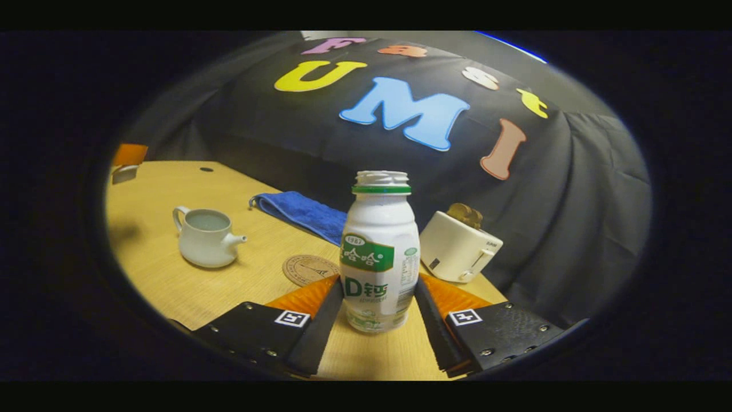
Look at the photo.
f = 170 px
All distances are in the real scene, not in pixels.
Input: How far from the point at (437,155) is the point at (449,177)?
Output: 3.2 inches
Input: How far from the point at (386,283) is the point at (244,186)?
Output: 22.3 inches
Input: How far from the point at (348,330) is the point at (330,167)?
Output: 18.7 inches
Input: Which one is more in the foreground, the point at (386,283) or the point at (449,177)?
Output: the point at (386,283)
Input: Which is at less depth: the point at (388,328) or the point at (244,186)?
Output: the point at (388,328)
Input: Which of these is closer to the viewer: the point at (348,330) or the point at (437,155)?
Output: the point at (348,330)
